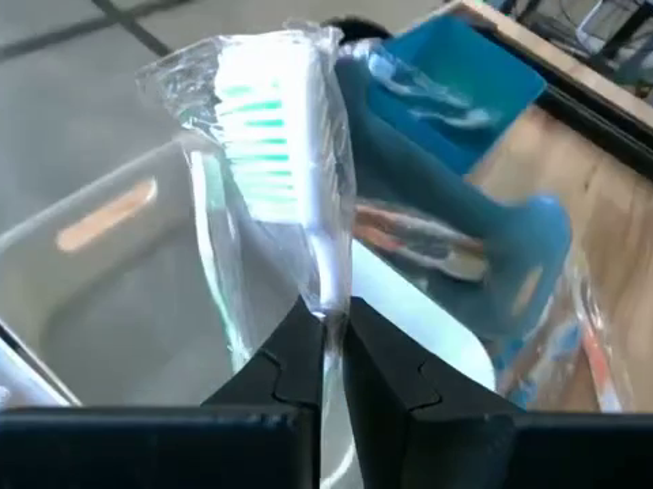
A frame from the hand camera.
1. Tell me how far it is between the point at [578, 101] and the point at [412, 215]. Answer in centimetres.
36.9 centimeters
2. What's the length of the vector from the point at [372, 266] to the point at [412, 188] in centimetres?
14.4 centimeters
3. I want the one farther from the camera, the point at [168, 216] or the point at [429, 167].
the point at [429, 167]
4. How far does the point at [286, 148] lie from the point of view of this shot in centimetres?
8.9 centimeters
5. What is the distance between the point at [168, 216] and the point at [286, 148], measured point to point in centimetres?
18.8 centimeters
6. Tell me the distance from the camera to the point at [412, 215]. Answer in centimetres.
32.0 centimeters
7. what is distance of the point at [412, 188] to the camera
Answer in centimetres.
34.9 centimeters
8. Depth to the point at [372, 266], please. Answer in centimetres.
22.3 centimeters
